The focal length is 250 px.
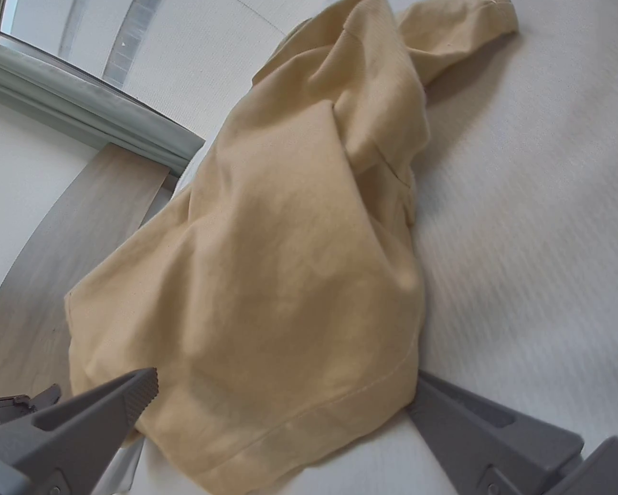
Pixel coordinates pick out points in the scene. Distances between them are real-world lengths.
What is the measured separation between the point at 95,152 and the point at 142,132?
0.332 metres

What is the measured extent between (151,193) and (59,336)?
79.3 centimetres

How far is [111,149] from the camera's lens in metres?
1.015

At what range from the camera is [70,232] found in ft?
2.338

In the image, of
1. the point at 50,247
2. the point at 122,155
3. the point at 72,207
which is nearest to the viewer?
the point at 50,247

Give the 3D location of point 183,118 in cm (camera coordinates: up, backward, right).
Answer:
(69.0, -110.9, -64.7)

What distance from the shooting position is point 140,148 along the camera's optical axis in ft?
3.507

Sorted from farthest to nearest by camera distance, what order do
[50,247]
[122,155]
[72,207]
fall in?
1. [122,155]
2. [72,207]
3. [50,247]

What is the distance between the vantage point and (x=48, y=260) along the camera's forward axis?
0.606 metres

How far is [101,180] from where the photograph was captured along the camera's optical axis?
2.972 feet

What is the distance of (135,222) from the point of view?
94.1 centimetres

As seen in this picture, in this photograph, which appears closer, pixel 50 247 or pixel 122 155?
pixel 50 247

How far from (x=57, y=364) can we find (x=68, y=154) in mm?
1057

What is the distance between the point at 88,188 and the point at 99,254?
362mm

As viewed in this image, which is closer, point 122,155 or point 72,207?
point 72,207

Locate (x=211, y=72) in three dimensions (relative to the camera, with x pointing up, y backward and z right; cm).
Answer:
(85.8, -98.9, -44.9)

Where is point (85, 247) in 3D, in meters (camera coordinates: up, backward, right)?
(0.001, -0.733, -0.873)

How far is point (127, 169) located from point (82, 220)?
0.398 m

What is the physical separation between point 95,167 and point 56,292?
0.673m

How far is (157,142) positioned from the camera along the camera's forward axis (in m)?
1.070

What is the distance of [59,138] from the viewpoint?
2.821ft

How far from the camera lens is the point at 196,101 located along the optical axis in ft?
3.481

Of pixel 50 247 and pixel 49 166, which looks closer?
pixel 50 247
